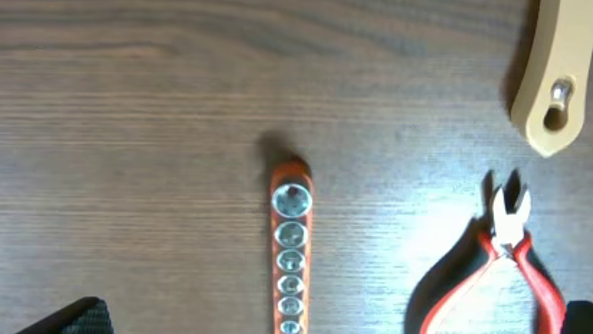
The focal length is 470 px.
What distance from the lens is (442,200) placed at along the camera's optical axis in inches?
8.51

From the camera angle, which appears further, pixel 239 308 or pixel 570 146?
pixel 239 308

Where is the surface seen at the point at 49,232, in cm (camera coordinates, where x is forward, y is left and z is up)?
(22.7, 11.4, -3.0)

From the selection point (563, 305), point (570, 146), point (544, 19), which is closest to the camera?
point (544, 19)

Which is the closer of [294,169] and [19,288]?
[294,169]

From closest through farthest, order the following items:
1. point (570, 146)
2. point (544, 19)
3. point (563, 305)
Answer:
point (544, 19), point (570, 146), point (563, 305)

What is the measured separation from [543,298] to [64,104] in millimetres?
239

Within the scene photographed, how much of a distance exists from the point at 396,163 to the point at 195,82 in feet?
0.308

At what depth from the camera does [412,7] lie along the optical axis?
0.180m

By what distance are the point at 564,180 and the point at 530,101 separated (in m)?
0.054

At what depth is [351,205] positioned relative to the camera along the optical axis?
21.8 cm

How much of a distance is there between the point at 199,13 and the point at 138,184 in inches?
3.22

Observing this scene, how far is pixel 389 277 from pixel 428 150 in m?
0.071

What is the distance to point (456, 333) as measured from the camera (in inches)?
9.86

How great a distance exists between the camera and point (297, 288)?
216mm

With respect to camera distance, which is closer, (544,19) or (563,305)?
(544,19)

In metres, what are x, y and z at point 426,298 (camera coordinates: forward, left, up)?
(0.241, -0.068, -0.069)

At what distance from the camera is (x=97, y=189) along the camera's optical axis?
0.711 feet

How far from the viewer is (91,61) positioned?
0.631 feet

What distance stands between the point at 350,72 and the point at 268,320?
0.448ft

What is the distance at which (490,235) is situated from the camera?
0.217 m

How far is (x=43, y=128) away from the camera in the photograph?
0.673 feet

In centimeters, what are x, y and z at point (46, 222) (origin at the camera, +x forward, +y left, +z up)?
(22.4, 11.5, -2.5)
